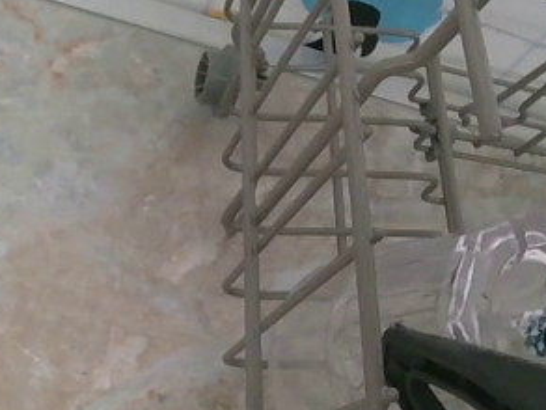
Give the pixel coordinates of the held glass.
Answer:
(533, 300)

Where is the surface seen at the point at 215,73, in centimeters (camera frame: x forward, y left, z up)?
(34.9, 2.7, 6.2)

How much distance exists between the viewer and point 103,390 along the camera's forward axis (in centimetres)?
29.7

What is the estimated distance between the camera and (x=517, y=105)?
0.45m

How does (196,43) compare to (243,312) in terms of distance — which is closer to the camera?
(243,312)

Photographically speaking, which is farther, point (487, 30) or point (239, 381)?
point (487, 30)

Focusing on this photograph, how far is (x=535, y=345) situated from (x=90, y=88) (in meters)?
0.25

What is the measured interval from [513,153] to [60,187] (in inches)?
10.29

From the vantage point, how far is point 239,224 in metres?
0.35

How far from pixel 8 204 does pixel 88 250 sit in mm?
39

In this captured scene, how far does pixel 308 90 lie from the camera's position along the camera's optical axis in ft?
1.34

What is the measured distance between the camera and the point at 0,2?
1.194ft

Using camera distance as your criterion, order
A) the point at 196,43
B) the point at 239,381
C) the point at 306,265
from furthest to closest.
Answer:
the point at 196,43, the point at 306,265, the point at 239,381

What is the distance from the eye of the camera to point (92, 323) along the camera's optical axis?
308 mm

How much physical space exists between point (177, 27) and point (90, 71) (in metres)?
0.07

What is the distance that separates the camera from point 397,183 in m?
0.40

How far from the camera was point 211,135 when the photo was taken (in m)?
0.37

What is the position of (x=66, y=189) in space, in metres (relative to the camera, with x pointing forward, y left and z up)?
(0.331, 0.093, 0.007)
